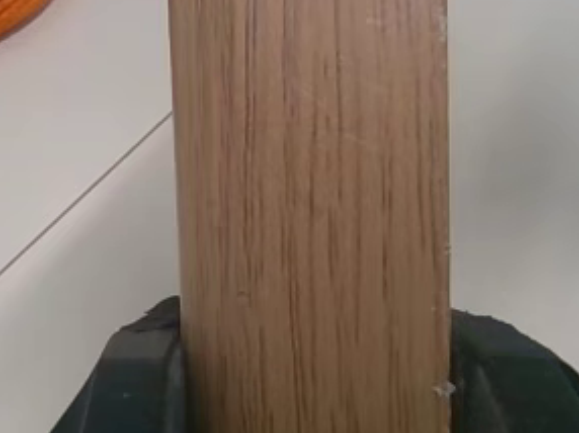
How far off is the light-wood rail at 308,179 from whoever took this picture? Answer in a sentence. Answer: Looking through the camera, the light-wood rail at 308,179 is about 8.2 centimeters away.
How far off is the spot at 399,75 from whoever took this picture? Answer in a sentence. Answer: Looking through the camera, the spot at 399,75 is about 8.3 centimeters away.
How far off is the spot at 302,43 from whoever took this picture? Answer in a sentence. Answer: Looking through the camera, the spot at 302,43 is about 8.2 centimeters away.
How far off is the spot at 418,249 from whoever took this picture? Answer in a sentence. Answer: Looking through the camera, the spot at 418,249 is about 8.3 centimeters away.
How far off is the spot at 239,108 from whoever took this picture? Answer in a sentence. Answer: Looking through the camera, the spot at 239,108 is about 8.3 centimeters away.
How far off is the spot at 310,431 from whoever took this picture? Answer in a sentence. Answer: Looking through the camera, the spot at 310,431 is about 8.2 centimeters away.
